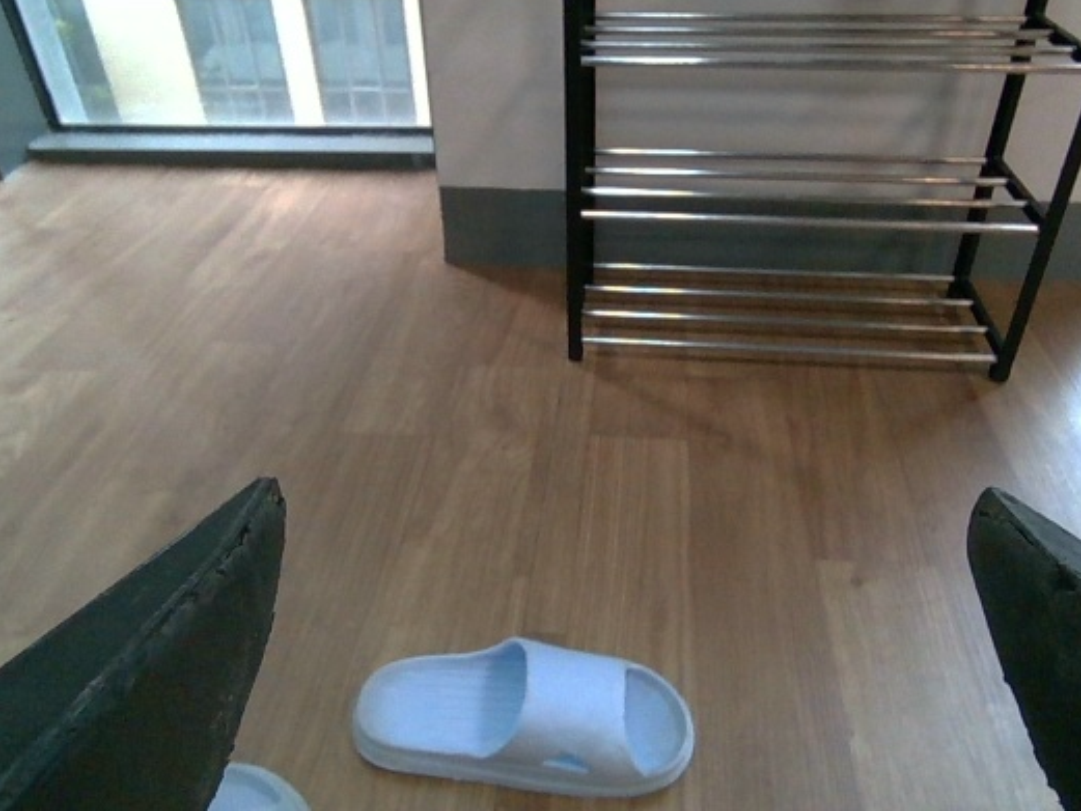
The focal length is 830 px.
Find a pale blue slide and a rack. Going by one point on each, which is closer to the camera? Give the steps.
Pale blue slide: pixel (530, 716), depth ≈ 55.6 cm
Rack: pixel (895, 318), depth ≈ 107.9 cm
Comparison: 55.6 < 107.9
Answer: pale blue slide
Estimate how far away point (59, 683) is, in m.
0.064
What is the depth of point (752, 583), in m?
0.721
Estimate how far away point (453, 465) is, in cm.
84.7
